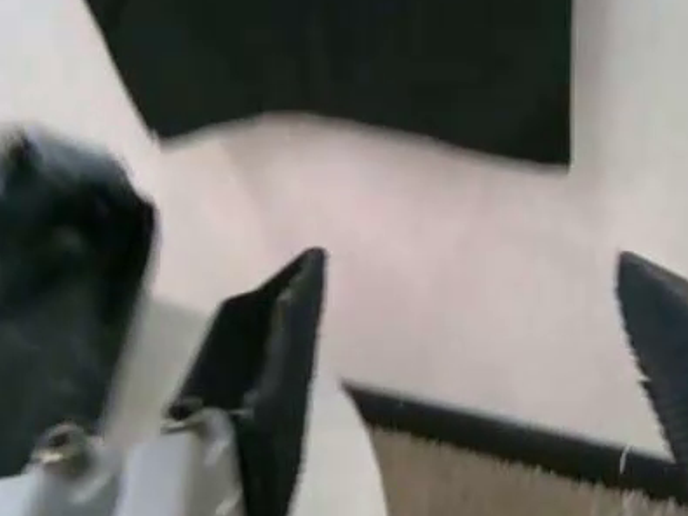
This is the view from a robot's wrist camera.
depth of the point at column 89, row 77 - 529 millimeters
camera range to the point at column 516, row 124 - 313 millimeters
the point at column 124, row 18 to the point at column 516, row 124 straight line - 257 millimeters
